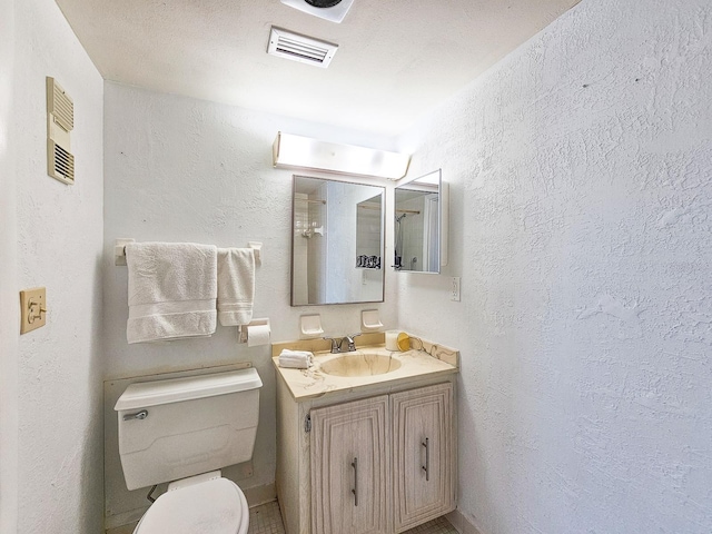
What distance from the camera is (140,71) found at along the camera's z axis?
4.48 feet

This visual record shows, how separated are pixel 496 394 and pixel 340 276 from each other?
1.02 m

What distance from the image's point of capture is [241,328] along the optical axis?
1.61 metres

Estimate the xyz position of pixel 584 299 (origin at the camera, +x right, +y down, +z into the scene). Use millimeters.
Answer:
(733, 105, 1009)

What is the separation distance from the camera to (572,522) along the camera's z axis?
41.1 inches

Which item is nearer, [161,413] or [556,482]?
[556,482]

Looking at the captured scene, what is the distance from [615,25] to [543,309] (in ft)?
2.94

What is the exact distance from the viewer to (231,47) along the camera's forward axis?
48.0 inches

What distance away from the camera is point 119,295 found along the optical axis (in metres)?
1.46

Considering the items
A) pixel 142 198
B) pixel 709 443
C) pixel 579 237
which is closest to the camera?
pixel 709 443

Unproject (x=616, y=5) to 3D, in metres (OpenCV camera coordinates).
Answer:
(0.77, -0.77, 0.92)

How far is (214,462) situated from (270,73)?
178 cm

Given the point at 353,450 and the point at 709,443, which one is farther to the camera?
the point at 353,450

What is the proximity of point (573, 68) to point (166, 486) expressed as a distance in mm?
2466

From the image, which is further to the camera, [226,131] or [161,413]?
[226,131]

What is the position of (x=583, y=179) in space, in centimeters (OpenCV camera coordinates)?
(73, -28, 101)

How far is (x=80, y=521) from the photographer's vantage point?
116 cm

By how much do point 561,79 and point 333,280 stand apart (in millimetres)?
1369

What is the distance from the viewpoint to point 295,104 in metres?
1.64

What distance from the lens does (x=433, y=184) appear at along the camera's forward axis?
1.61 m

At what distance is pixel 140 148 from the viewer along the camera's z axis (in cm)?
149

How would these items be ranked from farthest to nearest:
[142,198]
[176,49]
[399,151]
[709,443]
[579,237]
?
1. [399,151]
2. [142,198]
3. [176,49]
4. [579,237]
5. [709,443]

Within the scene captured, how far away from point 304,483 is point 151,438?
2.25ft
